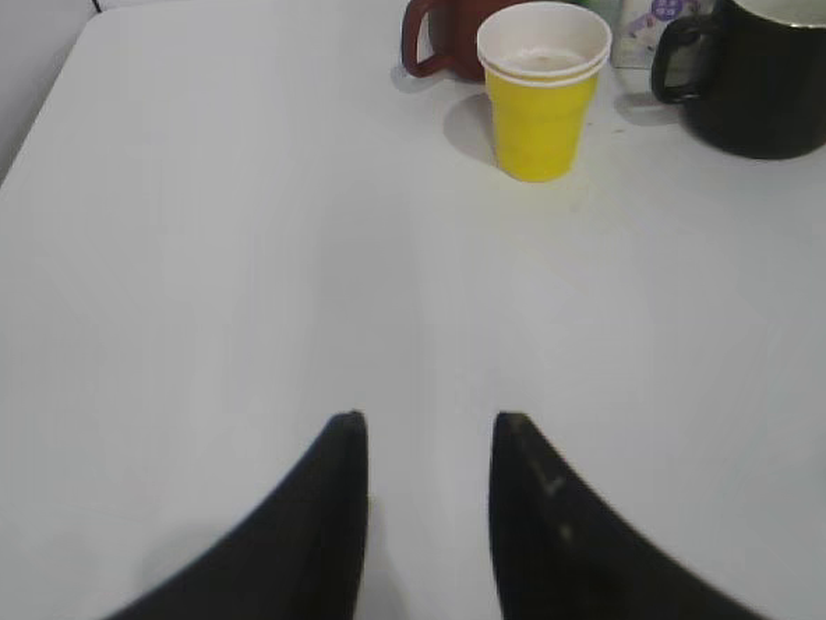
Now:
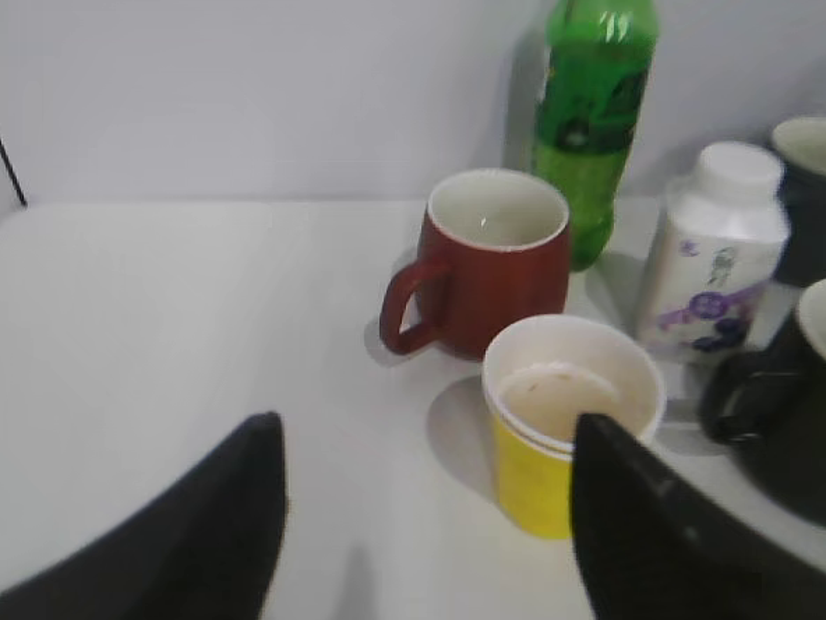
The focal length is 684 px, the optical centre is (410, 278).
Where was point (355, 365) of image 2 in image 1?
[384, 95]
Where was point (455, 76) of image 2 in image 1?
out of view
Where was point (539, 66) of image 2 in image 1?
out of view
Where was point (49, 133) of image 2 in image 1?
out of view
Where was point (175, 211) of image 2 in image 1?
[223, 7]
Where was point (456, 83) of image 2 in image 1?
out of view
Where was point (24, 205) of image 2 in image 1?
[99, 13]
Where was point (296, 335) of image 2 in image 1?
[336, 81]
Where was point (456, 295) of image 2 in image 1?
[460, 20]
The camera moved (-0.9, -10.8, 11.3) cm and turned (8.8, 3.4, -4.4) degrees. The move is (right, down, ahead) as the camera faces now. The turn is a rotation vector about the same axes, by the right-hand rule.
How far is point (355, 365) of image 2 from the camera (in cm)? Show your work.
Match in image 1: (384, 95)
Lens distortion: small
Without the rotation = (384, 95) rotated by (-8.8, -3.4, 4.4) degrees = (354, 201)
Shift in y = 201 − 365 = -164 px
Pixels from centre = 201 − 278 = -77 px
Depth = (focal length × move down − pixels from centre × move ahead) ÷ shift = (684 × (-10.8) − (-77) × 11.3) ÷ (-164) = (-7387.2 − (-870.1)) ÷ (-164) = -6517.1 ÷ (-164) = 39.7 cm
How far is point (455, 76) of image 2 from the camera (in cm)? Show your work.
Match in image 1: out of view, so can't triangulate
Depth ≈ 47.7 cm
